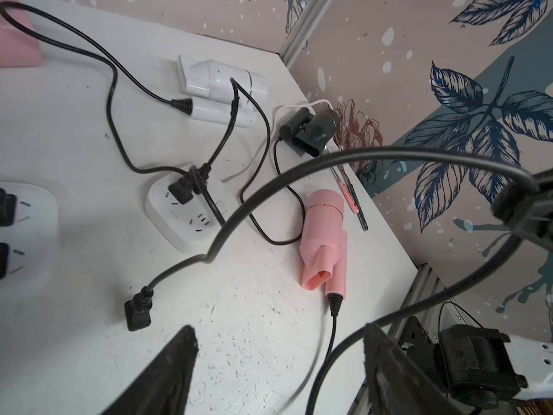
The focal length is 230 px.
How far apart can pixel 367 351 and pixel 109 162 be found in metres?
0.333

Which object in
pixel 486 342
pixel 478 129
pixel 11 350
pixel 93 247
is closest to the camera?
pixel 11 350

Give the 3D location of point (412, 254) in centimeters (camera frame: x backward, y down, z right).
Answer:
(-66.2, 12.5, 38.7)

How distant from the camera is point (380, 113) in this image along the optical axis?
60.9 centimetres

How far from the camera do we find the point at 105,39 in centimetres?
37.1

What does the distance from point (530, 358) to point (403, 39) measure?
23.23 inches

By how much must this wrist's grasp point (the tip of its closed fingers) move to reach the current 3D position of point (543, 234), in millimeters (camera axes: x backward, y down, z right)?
(0, -38, 111)

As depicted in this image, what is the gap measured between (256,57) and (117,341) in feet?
2.110

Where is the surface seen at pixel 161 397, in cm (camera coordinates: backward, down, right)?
(-7.0, 5.3, -3.4)

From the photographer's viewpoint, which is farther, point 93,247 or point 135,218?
point 135,218

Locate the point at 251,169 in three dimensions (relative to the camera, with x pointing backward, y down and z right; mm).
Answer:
(-424, -66, -45)

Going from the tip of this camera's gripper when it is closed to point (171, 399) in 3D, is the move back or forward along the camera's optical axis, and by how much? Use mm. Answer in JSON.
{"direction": "back", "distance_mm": 18}

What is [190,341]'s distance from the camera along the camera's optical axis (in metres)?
0.091

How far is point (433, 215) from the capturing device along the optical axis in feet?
1.940

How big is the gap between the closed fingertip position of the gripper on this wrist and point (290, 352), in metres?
0.253

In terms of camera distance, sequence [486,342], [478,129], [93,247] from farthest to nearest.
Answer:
[478,129]
[486,342]
[93,247]

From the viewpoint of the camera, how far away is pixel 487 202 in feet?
1.661

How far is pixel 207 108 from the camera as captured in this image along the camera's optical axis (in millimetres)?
392

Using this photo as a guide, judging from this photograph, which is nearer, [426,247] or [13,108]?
[13,108]

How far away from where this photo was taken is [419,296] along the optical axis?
1.777 ft

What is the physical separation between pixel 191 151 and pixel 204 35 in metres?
0.374

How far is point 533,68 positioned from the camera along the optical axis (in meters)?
0.401

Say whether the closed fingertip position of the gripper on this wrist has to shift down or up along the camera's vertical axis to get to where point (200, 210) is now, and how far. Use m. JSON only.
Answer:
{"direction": "up", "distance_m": 0.045}

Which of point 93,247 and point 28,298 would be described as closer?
point 28,298

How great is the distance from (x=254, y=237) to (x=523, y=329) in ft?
2.198

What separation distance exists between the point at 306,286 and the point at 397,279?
27.7 cm

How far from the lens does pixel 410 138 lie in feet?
1.884
